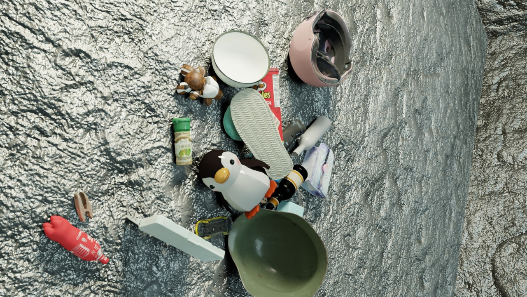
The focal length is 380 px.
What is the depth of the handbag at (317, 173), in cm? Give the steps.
Endpoints: (322, 143), (313, 195)
Actual span ≈ 17.8 cm
Apparent span = √((322 − 313)² + (195 − 143)²) = 53 px
Depth = focal length × actual span / apparent span = 380 × 17.8 / 53 = 127.6 cm
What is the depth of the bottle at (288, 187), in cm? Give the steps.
Endpoints: (303, 167), (268, 209)
Actual span ≈ 16.6 cm
Apparent span = √((303 − 268)² + (209 − 167)²) = 55 px
Depth = focal length × actual span / apparent span = 380 × 16.6 / 55 = 114.7 cm
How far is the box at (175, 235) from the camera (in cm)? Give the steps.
Endpoints: (127, 214), (218, 259)
Actual span ≈ 21.9 cm
Apparent span = √((218 − 127)² + (259 − 214)²) = 102 px
Depth = focal length × actual span / apparent span = 380 × 21.9 / 102 = 81.6 cm
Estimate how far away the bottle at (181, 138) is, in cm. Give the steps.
Endpoints: (181, 117), (183, 165)
Actual span ≈ 11.2 cm
Apparent span = √((183 − 181)² + (165 − 117)²) = 48 px
Depth = focal length × actual span / apparent span = 380 × 11.2 / 48 = 88.7 cm
